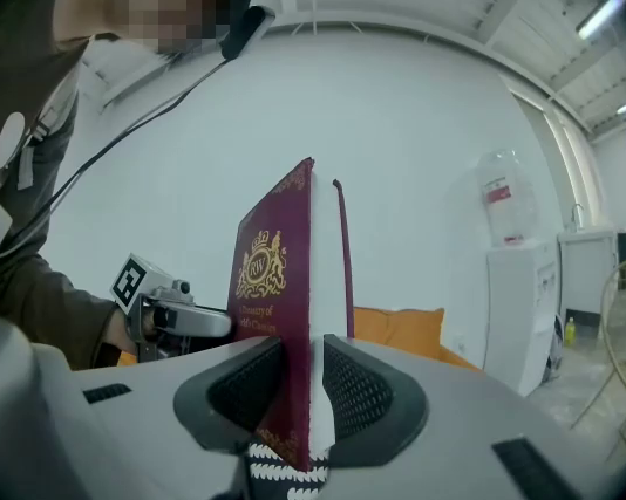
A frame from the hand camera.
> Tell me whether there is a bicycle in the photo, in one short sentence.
No, there is no bicycle in view.
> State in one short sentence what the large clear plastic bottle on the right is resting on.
The large clear bottle is on top of a white water dispenser.
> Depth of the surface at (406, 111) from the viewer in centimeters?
approx. 79.2 centimetres
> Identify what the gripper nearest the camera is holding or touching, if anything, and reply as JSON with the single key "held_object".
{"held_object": "dark red book with gold decoration"}
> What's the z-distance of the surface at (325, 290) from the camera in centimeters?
approx. 11.3 centimetres
